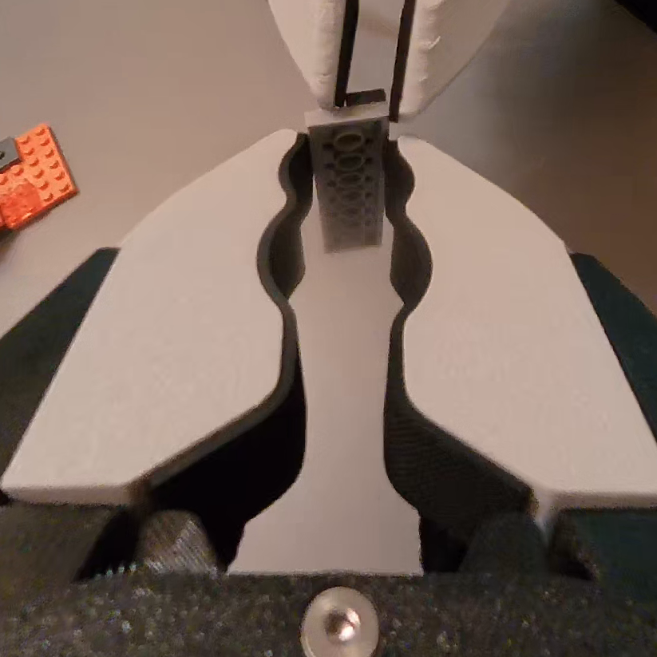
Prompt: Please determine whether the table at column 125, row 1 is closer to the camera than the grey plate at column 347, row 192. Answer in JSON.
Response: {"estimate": false}

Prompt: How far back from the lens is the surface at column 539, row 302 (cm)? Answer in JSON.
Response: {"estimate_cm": 8.6}

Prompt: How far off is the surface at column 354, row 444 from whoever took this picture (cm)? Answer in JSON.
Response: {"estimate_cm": 22.6}

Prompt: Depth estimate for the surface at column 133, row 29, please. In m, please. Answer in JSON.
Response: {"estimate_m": 0.318}

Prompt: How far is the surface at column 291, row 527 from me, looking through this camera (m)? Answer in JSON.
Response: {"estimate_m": 0.222}

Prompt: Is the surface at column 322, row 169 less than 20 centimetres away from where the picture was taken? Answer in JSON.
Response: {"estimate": true}

